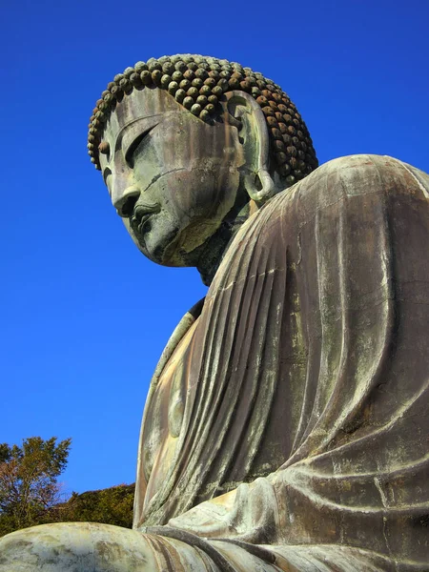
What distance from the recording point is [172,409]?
6.07m

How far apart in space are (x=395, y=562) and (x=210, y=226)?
3086mm

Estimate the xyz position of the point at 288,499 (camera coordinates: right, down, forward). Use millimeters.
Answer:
(356, 1028, 4629)

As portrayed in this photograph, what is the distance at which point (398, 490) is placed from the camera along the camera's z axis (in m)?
4.55

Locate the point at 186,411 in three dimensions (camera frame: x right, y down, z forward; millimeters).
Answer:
(-169, 752, 5754)

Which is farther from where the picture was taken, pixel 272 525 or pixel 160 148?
pixel 160 148

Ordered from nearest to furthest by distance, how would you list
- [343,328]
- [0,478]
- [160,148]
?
[343,328] < [160,148] < [0,478]

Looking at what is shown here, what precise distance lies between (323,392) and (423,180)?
1.50m

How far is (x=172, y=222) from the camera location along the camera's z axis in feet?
22.1

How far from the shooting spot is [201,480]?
5.34 m

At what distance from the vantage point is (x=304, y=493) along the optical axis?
4617 millimetres

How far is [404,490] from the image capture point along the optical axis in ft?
14.9

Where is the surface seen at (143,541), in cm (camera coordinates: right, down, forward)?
(-30, 106, 399)

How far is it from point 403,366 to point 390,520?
0.88 meters

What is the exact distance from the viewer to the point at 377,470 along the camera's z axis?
465cm

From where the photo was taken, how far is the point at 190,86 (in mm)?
6941

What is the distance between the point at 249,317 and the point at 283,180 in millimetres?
1612

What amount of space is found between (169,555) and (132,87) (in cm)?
413

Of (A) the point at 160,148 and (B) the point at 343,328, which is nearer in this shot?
(B) the point at 343,328

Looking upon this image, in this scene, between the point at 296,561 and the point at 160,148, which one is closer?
the point at 296,561

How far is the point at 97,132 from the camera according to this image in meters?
7.44

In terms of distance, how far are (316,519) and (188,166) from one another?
9.81 ft

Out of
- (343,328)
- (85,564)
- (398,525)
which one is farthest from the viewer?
(343,328)
